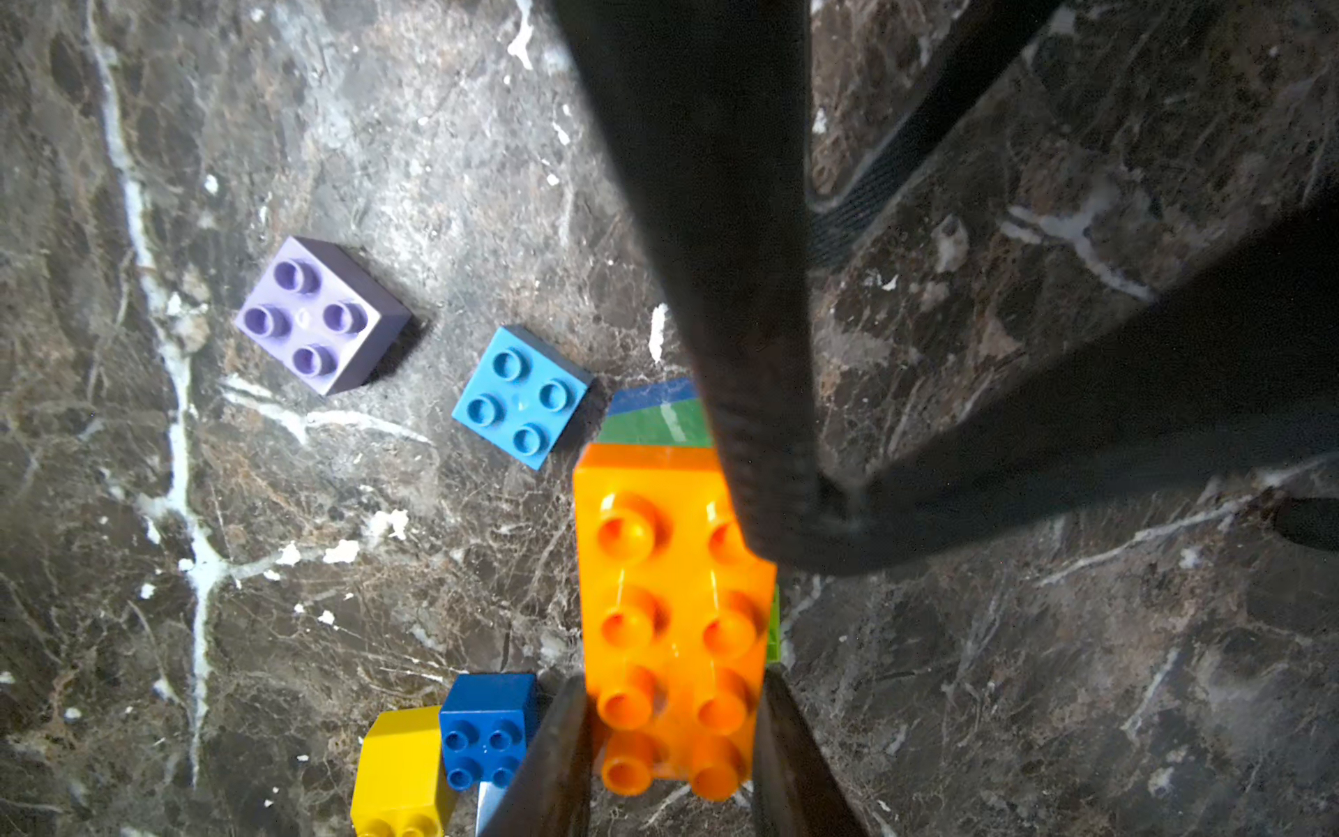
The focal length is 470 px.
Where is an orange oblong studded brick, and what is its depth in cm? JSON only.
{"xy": [676, 585], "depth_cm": 7.3}
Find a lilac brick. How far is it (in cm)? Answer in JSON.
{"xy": [318, 312], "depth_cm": 14.0}
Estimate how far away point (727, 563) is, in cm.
7.2
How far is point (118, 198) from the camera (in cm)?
14.8
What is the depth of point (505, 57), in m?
0.142
